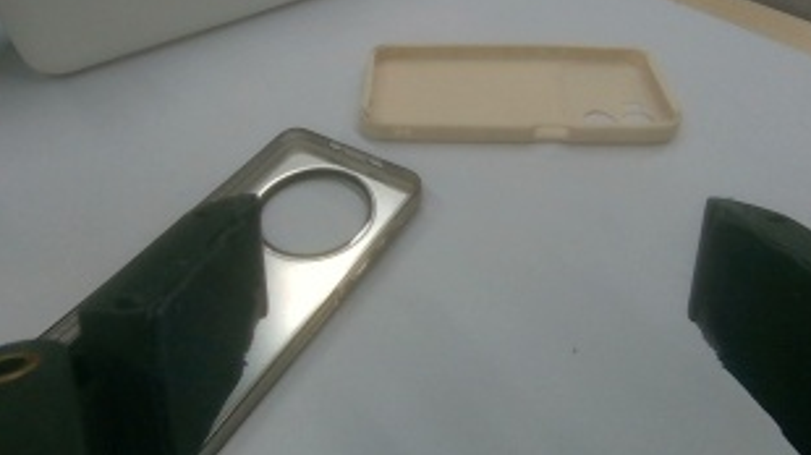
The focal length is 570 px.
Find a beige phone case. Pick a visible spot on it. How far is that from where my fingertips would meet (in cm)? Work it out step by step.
Where the fingertips would meet: at (470, 221), depth ~ 11.2 cm
Beige phone case: at (456, 92), depth ~ 32.3 cm
Ahead = object depth - fingertip depth = 32.3 - 11.2 = 21.1 cm
Right of the fingertips ~ 0.9 cm
Down from the fingertips ~ -6.1 cm
Distance = sqrt(ahead**2 + right**2 + down**2) = sqrt(21.1**2 + 0.9**2 + (-6.1)**2) = 22.0 cm
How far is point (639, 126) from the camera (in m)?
0.289
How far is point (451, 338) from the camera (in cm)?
21.0
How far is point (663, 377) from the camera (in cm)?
19.8
